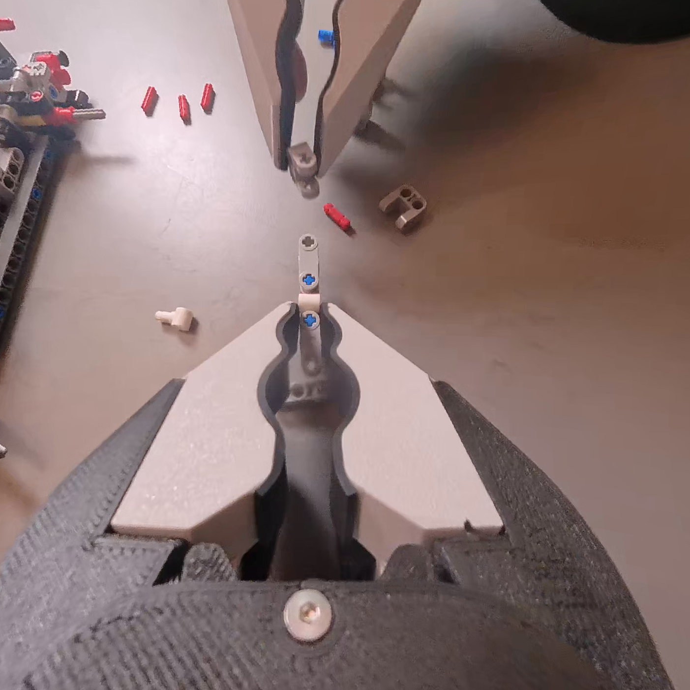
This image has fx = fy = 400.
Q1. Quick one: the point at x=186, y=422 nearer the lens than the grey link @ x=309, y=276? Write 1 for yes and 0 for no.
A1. 1

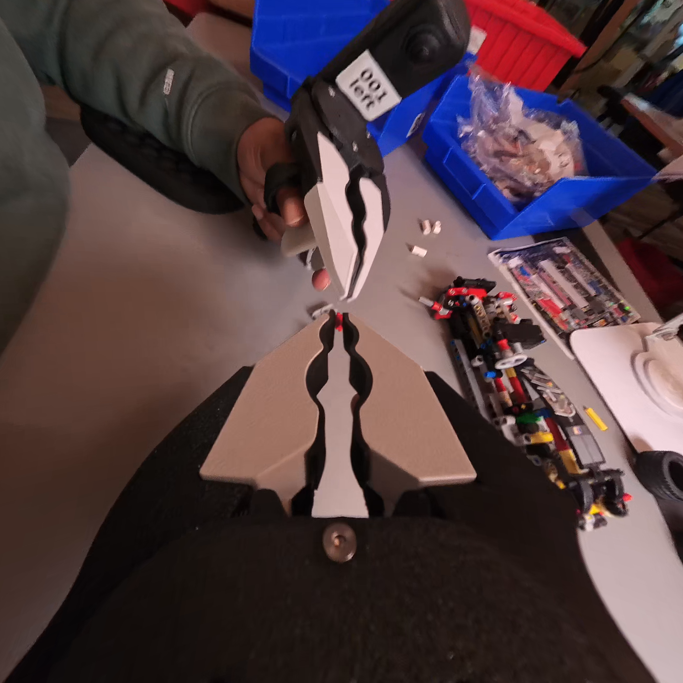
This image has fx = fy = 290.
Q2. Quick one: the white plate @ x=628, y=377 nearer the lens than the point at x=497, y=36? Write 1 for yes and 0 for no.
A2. 1

